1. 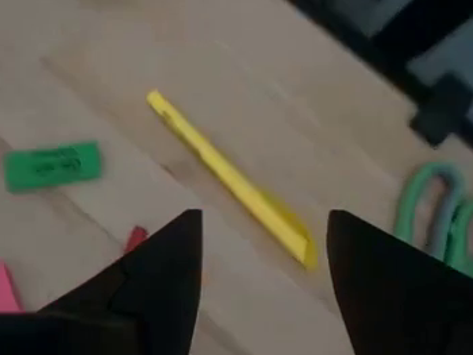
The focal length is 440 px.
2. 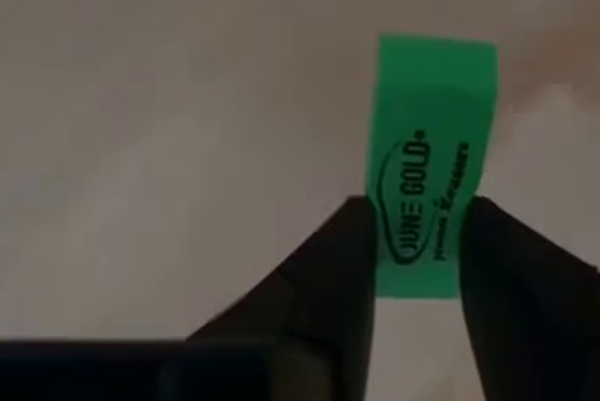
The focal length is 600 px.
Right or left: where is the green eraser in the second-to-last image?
Left.
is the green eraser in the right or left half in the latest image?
Right.
